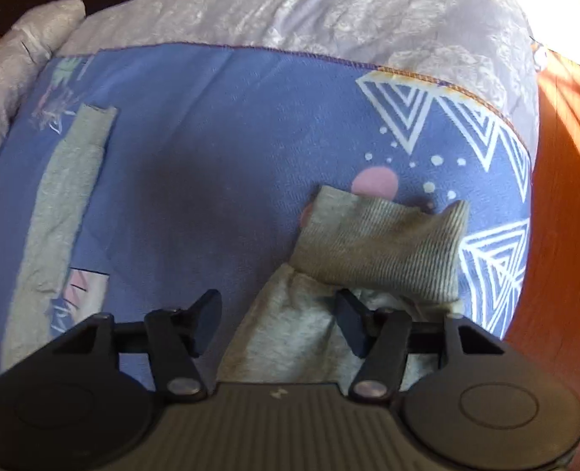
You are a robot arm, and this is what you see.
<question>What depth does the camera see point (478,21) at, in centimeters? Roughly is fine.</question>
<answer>18 centimeters</answer>
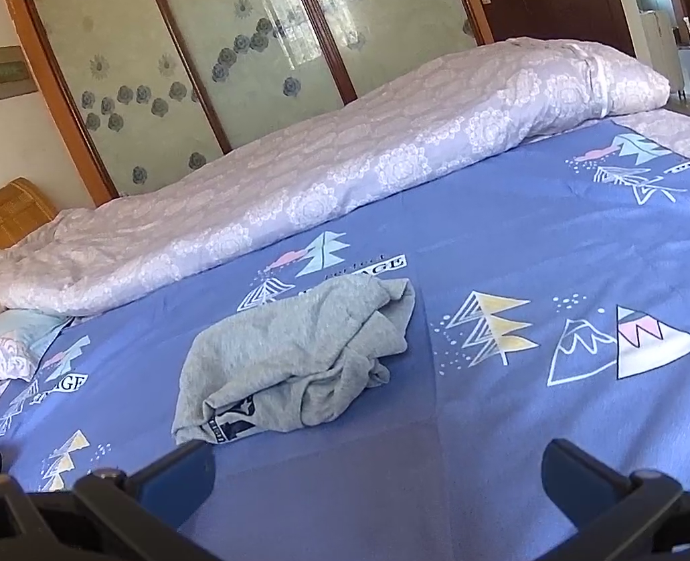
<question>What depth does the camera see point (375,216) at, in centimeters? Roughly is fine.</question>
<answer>90 centimeters</answer>
